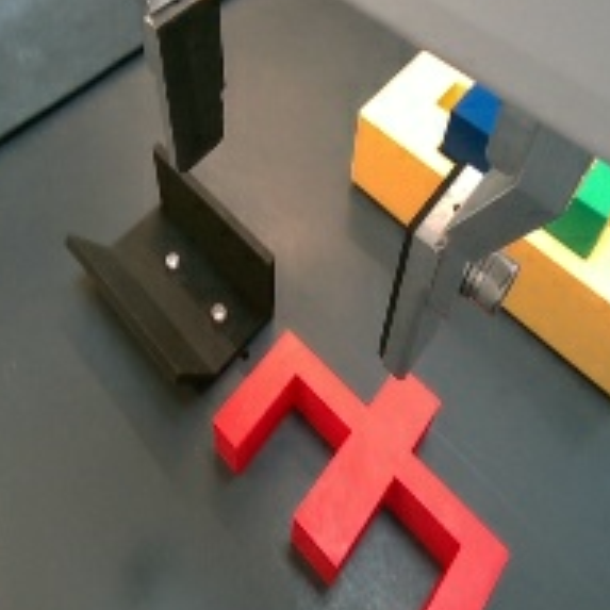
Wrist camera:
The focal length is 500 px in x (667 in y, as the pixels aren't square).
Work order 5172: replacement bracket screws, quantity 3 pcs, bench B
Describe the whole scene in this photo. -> Two gripper fingers reach down over a dark gray work surface. Below them are a red, branching block-like piece and a black angled bracket held by two screws. At the right is a yellow block with blue and green pieces set into it, partly hidden by the gripper.
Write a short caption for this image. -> A robot gripper hovers over a red branching piece, a black bracket and a yellow block on a dark table.
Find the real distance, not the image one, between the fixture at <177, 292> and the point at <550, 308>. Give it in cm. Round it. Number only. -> 26
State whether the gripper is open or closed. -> The gripper is open, with a wide gap between its fingers.
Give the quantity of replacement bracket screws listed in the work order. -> 3 pcs
